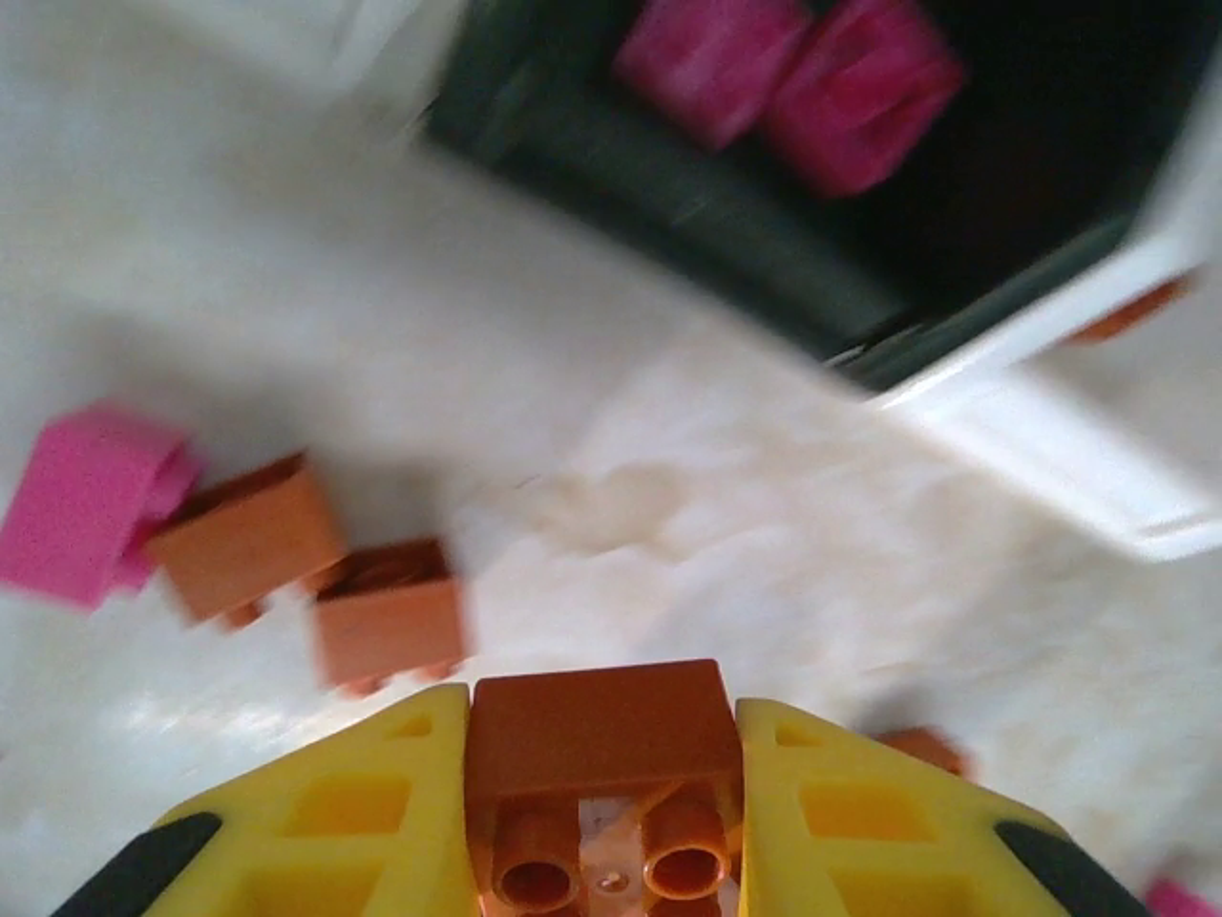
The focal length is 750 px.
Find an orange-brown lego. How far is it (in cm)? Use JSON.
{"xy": [256, 533], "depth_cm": 14.4}
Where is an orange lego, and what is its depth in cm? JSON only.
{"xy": [604, 772], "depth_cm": 7.7}
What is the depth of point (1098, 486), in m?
0.20
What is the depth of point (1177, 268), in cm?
14.0
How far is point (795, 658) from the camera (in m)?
0.23
